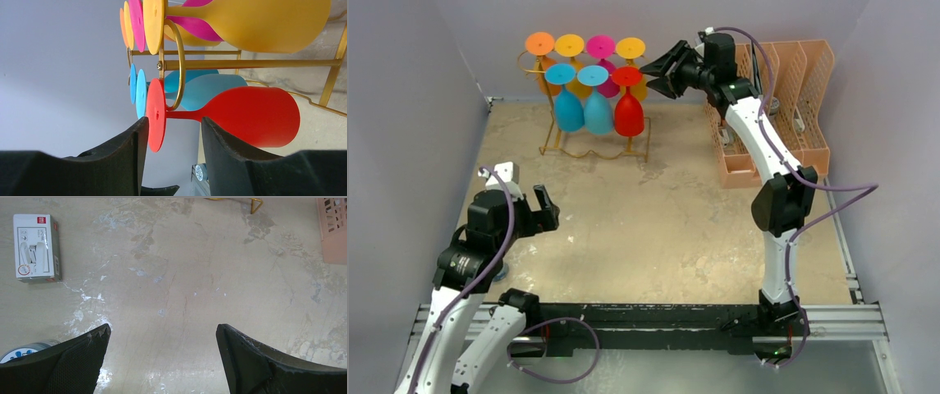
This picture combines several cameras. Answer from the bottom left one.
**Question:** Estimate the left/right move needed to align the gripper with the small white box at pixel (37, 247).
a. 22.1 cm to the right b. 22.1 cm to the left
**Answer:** b. 22.1 cm to the left

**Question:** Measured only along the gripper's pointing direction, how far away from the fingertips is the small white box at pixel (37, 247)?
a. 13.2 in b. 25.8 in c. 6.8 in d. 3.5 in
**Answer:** c. 6.8 in

